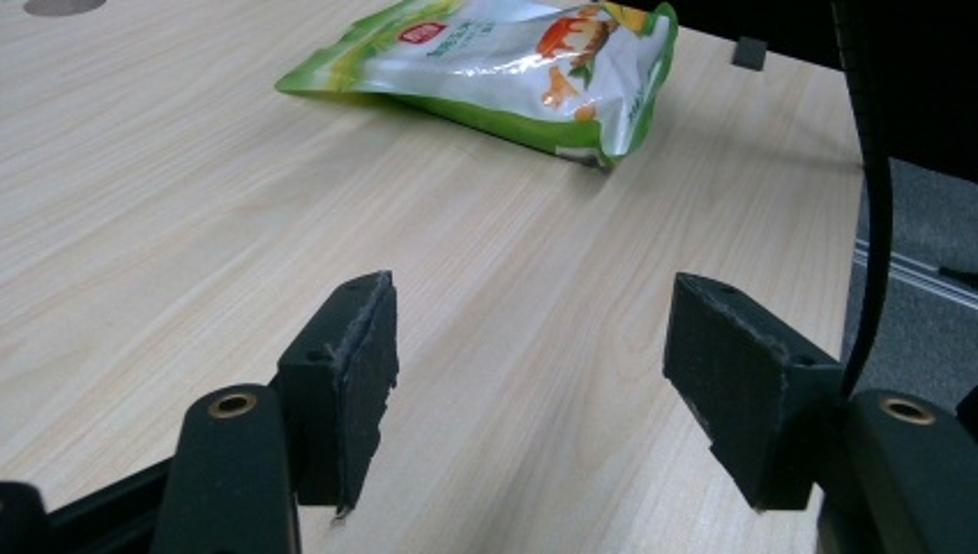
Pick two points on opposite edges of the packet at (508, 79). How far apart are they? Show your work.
Real size ≈ 21.2 cm
Opposite edges: (289, 71), (658, 86)
Size in pixels = √((658 - 289)² + (86 - 71)²) = 369 px
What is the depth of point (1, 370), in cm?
17.0
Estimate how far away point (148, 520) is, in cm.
6.1
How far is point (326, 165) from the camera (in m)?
0.251
